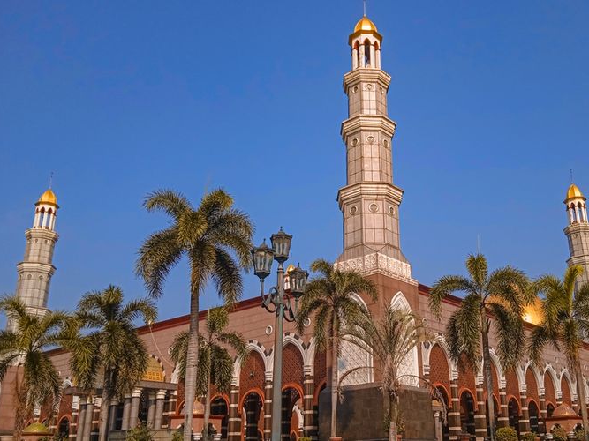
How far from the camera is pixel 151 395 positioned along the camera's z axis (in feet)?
149

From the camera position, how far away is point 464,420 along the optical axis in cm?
5002

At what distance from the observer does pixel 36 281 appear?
61.3m

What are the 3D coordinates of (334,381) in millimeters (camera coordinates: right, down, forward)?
(1988, 8058, 33207)

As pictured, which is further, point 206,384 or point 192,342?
point 206,384

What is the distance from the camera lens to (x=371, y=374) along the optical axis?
34695 mm

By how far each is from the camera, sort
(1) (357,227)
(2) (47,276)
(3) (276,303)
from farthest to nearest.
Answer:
1. (2) (47,276)
2. (1) (357,227)
3. (3) (276,303)

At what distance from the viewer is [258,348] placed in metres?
43.5

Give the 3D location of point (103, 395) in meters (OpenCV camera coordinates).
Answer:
(-9.01, 8.28, 31.45)

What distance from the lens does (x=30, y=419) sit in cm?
5673

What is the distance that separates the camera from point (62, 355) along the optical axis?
196 ft

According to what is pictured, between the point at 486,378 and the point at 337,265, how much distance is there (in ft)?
37.1

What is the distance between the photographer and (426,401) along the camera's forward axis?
35271 millimetres

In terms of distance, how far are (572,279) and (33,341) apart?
2519 centimetres

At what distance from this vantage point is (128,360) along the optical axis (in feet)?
99.0

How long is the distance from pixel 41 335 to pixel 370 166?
21091 millimetres

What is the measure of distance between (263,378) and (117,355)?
15015 millimetres

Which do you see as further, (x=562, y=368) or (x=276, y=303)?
(x=562, y=368)

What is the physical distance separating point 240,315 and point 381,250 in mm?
12604

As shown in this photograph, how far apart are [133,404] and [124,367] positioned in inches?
563

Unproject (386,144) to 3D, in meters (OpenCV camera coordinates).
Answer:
(5.82, -4.84, 42.06)

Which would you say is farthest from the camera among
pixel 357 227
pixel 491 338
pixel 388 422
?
pixel 491 338

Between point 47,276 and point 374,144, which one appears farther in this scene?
point 47,276
